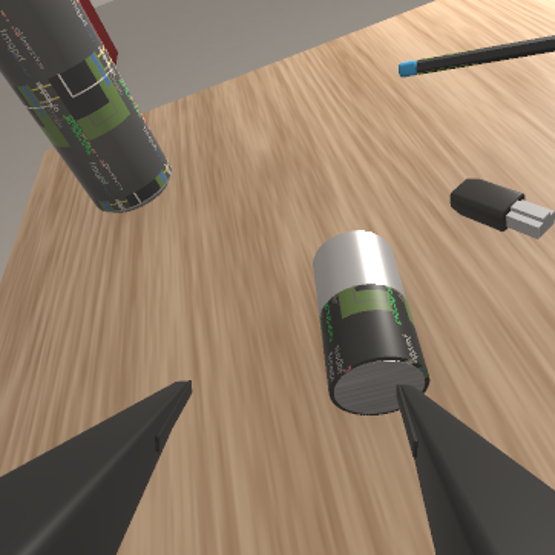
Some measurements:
Operator: Does the extended centerline of the gripper come within 5 centimetres of the battery? Return JSON.
Robot: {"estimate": true}
Operator: how far left-right is the can relative to the hand
I need it in centimeters. Return JSON. Positive means right.
Robot: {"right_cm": -12.3}
Operator: aim check on the plug, tolerance 4 centimetres
Return JSON.
Robot: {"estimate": false}
